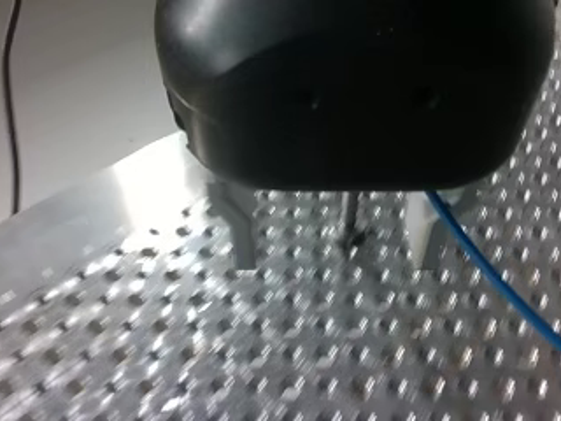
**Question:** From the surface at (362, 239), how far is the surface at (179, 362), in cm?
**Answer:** 10.8 cm

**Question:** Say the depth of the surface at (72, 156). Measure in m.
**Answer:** 1.475 m

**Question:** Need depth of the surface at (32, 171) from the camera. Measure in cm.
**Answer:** 143.4 cm

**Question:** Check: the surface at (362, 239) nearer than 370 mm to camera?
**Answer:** yes

